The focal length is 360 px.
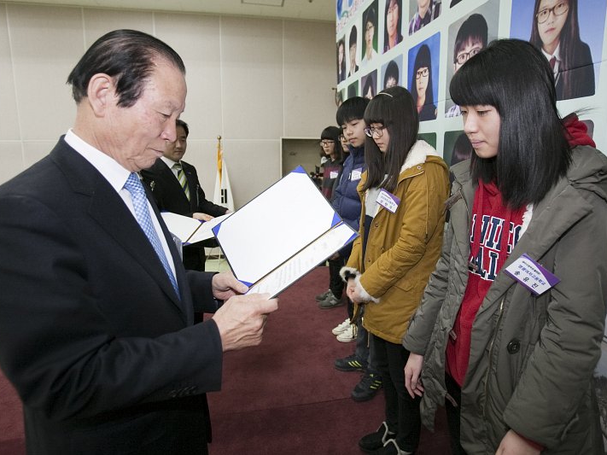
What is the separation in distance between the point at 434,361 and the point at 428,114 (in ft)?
5.10

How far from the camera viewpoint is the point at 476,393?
101cm

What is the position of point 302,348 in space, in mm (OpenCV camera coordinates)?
(-7, 955, 2871)

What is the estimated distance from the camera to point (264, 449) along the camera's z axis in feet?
6.10

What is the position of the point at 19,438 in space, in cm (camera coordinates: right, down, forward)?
(-154, 114, 196)

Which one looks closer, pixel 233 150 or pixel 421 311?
pixel 421 311

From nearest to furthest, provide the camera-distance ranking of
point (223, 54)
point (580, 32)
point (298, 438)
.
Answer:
point (580, 32) < point (298, 438) < point (223, 54)

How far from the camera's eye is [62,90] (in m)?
5.53

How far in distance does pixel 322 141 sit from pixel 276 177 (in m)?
2.68

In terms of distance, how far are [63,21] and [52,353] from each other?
6.61 metres

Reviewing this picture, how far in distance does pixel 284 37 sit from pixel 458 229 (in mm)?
5876

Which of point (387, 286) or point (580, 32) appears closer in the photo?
point (580, 32)

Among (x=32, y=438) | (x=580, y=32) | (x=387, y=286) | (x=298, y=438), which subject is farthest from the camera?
(x=298, y=438)

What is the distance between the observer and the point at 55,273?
0.59 meters

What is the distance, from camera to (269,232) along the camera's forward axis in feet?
3.48

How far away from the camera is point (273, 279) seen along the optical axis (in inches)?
37.0

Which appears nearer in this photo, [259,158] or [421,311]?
[421,311]

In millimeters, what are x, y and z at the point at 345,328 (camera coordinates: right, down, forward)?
(352, 848, 3070)

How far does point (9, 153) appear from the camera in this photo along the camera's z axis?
553 centimetres

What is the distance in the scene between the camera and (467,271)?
1064 millimetres

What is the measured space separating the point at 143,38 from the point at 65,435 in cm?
84

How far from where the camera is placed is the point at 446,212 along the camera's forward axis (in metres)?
1.52

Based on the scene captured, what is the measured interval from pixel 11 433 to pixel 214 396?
1.09 m
